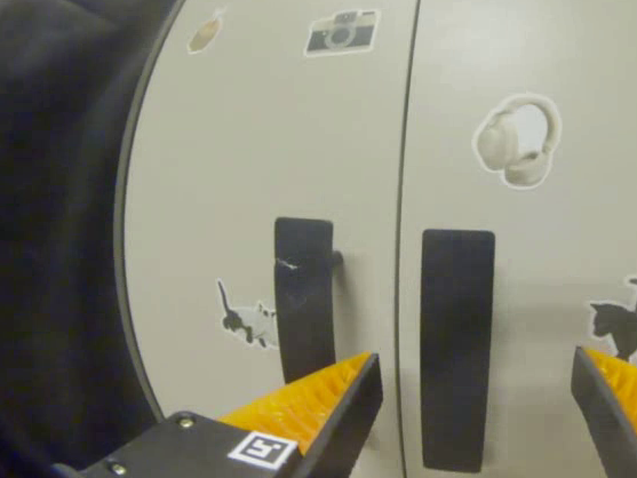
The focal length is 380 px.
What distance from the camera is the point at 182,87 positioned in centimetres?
27.7

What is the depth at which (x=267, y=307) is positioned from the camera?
0.229 metres

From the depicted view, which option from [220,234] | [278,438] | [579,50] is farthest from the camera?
[220,234]

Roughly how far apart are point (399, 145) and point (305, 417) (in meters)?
0.149

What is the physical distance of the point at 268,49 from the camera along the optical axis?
229mm

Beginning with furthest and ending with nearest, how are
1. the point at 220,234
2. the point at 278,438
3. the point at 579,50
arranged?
the point at 220,234 → the point at 579,50 → the point at 278,438

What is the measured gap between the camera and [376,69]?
18.8 cm

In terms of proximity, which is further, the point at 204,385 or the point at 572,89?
the point at 204,385

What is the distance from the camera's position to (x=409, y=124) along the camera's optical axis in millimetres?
175

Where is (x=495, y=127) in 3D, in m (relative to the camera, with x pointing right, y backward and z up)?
(0.083, -0.154, 0.062)

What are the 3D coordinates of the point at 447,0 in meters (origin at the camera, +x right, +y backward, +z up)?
(0.061, -0.166, 0.161)

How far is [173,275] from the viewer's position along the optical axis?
0.904 ft

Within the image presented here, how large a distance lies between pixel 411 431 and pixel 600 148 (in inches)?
8.09

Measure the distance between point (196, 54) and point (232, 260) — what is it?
0.656 ft

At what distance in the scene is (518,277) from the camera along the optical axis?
15.1cm

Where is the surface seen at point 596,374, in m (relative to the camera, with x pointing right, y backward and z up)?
(0.090, -0.093, -0.059)

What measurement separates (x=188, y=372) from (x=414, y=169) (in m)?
0.259

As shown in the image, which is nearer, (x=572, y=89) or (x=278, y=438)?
(x=278, y=438)

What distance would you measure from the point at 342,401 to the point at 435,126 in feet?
0.483

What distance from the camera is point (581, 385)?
4.09 inches

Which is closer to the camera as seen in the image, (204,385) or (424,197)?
(424,197)

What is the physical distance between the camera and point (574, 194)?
13.7 centimetres

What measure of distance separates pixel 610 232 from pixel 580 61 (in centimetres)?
10.6
